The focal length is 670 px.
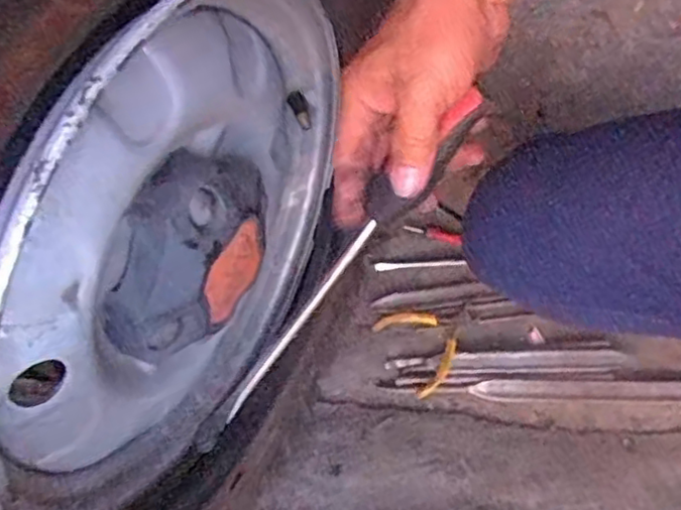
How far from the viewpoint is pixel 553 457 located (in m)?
0.581

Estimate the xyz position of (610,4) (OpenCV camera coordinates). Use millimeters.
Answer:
(327, -303, 799)

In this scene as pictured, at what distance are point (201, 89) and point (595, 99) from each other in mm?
560

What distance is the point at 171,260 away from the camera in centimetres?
33.9

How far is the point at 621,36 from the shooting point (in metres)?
0.778

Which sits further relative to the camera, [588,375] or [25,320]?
[588,375]

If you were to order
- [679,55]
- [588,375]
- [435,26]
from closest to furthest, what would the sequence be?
[435,26]
[588,375]
[679,55]

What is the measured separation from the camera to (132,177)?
303 mm

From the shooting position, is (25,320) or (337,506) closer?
(25,320)

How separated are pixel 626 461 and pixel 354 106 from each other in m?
0.413

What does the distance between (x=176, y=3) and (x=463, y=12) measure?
0.143 meters

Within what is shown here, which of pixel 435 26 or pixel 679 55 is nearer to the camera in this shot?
pixel 435 26

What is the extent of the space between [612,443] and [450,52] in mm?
415

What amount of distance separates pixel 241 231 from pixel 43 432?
140mm

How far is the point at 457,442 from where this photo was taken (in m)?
0.594

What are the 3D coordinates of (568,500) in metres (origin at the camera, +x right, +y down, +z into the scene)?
(0.187, 0.201, 0.549)

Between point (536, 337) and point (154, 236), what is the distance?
1.354 ft

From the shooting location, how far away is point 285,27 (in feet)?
1.285

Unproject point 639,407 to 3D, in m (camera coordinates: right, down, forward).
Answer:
(0.270, 0.138, 0.601)

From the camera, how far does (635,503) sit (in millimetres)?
545

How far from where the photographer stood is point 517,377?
24.41 inches

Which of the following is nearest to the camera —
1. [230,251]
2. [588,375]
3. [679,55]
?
[230,251]

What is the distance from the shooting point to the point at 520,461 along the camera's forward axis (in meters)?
0.579
